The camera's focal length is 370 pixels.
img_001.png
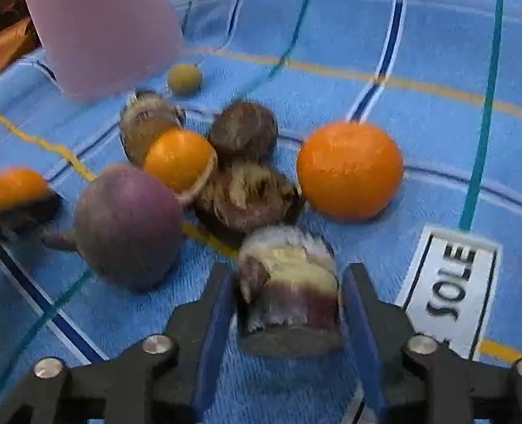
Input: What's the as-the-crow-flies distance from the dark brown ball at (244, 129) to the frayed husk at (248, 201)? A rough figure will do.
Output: About 5 cm
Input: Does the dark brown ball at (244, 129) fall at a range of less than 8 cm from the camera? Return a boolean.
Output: False
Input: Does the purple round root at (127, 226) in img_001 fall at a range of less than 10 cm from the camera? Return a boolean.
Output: False
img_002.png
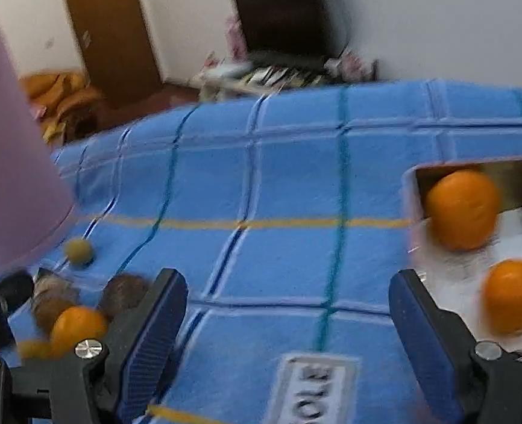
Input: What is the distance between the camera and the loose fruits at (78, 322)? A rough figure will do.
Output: About 19 cm
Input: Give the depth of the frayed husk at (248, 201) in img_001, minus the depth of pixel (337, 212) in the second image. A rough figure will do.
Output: -11 cm
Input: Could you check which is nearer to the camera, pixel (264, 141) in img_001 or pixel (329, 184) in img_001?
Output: Pixel (329, 184) in img_001
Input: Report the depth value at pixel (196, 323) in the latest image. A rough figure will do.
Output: About 21 cm
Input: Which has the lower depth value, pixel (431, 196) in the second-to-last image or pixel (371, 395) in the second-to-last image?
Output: Pixel (371, 395) in the second-to-last image
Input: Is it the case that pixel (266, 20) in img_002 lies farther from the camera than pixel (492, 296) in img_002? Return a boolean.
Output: True
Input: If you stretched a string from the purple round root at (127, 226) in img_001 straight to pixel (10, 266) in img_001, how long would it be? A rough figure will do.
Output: About 11 cm
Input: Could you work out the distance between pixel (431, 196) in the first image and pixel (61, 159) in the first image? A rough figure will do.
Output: About 24 cm
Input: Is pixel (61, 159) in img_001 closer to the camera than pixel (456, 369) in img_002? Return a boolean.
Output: False
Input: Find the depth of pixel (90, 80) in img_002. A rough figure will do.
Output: About 379 cm
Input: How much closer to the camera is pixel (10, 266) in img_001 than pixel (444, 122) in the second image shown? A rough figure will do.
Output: 7 cm
